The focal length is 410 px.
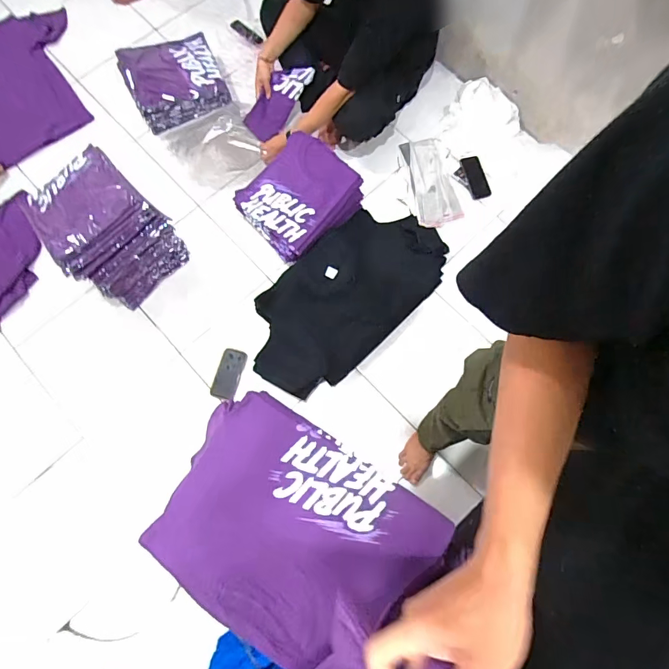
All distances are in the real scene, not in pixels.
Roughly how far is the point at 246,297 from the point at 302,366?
32.0 centimetres

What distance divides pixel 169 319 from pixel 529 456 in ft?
4.111

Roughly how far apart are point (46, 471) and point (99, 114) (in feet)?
4.173

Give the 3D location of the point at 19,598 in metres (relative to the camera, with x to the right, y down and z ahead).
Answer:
(-0.892, 0.746, 1.148)

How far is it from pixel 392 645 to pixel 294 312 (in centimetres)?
107.3

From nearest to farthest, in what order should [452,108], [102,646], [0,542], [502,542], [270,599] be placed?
[502,542] < [270,599] < [102,646] < [0,542] < [452,108]

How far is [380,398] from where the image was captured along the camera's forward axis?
1331 mm

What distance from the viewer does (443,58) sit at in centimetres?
156.0

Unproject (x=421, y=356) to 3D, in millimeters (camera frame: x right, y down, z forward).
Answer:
(288, 72, 1353)

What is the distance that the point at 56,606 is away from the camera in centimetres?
114.2

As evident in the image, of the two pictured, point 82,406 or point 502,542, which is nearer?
point 502,542

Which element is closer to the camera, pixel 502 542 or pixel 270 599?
pixel 502 542

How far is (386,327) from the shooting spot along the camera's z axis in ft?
4.414

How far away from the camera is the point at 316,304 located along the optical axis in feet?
4.344

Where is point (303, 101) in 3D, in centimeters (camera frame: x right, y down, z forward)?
(-11.5, -85.6, 149.3)

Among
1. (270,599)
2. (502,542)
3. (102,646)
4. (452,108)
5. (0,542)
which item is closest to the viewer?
(502,542)

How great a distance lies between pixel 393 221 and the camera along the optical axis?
56.75 inches

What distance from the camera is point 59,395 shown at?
1.370m

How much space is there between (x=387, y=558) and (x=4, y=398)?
131.8 centimetres

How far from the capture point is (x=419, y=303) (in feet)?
4.442

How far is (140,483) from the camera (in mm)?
1276

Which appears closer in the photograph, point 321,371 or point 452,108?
point 321,371

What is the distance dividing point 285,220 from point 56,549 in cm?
120.6
